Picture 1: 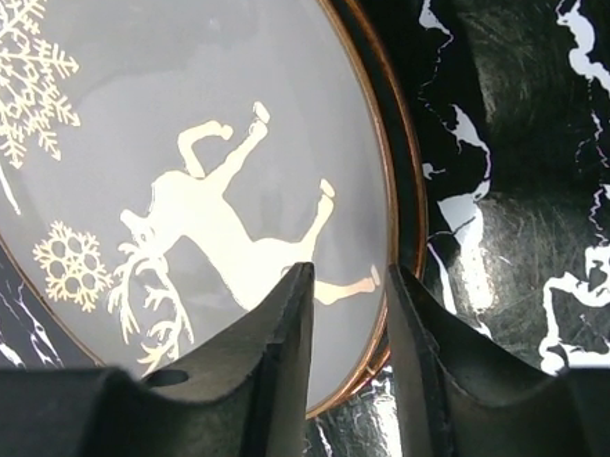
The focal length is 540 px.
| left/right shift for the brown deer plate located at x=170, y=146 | Left 63 mm. |
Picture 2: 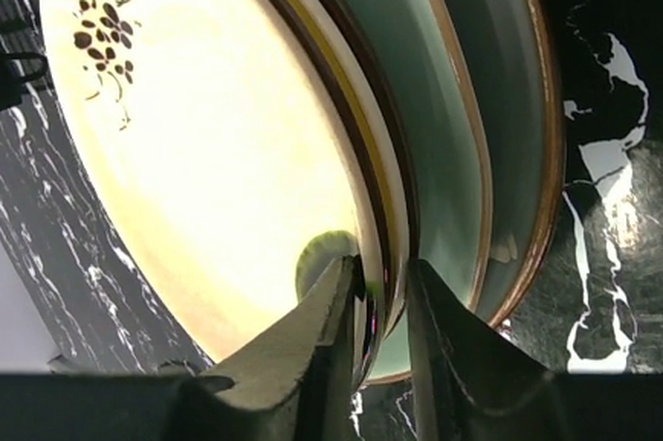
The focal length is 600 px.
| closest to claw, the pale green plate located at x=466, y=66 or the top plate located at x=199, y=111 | The pale green plate. |
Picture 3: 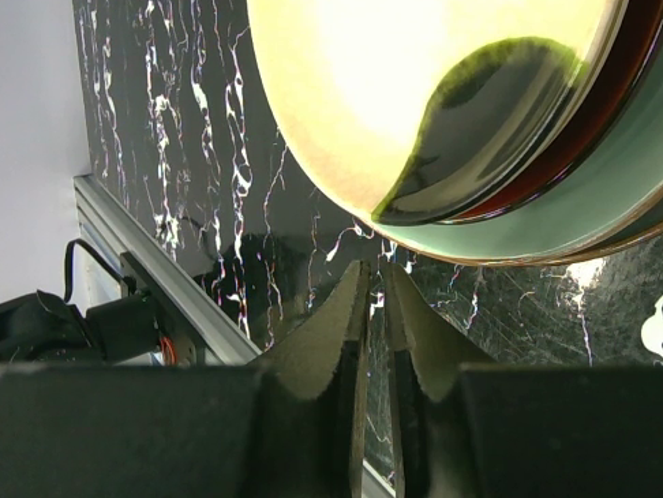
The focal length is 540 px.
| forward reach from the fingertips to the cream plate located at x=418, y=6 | 61 mm. |
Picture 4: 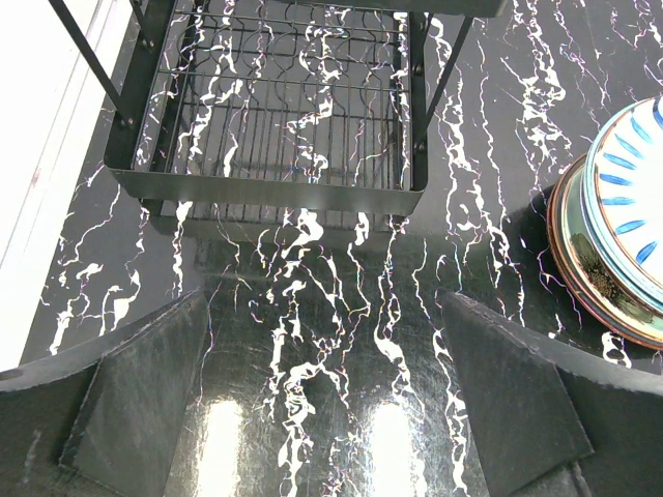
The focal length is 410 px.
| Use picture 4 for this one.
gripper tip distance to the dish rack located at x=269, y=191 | 230 mm. |
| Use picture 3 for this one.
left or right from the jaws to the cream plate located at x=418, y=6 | Right. |
